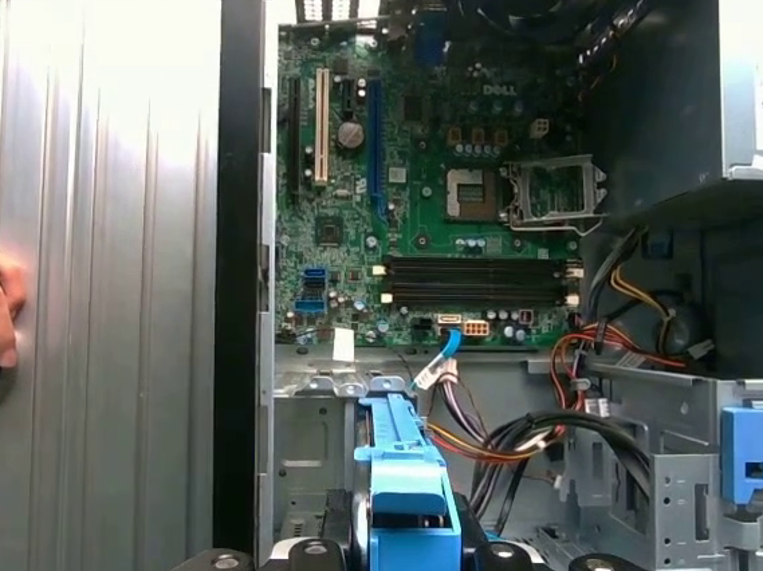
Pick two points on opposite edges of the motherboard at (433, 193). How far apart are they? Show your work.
Actual size ~ 21.8 cm
Opposite edges: (430, 343), (437, 63)
Size in pixels = sqrt((437 - 430)**2 + (343 - 63)**2) = 280 px
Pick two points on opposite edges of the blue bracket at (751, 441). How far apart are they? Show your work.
Actual size ~ 4.5 cm
Opposite edges: (751, 408), (751, 500)
Size in pixels = 500 - 408 = 92 px
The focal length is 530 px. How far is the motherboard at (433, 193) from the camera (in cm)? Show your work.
Distance = focal length * actual size / size in pixels = 530 * 21.8 / 280 = 41.3 cm
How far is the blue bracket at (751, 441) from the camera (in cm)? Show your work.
Distance = focal length * actual size / size in pixels = 530 * 4.5 / 92 = 25.9 cm
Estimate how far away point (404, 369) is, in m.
0.412
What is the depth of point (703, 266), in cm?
42.4
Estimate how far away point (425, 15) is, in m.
0.379
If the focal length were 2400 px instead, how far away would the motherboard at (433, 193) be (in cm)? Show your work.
Distance = focal length * actual size / size in pixels = 2400 * 21.8 / 280 = 186.9 cm
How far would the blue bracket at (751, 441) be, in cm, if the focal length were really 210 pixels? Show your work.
Distance = focal length * actual size / size in pixels = 210 * 4.5 / 92 = 10.3 cm
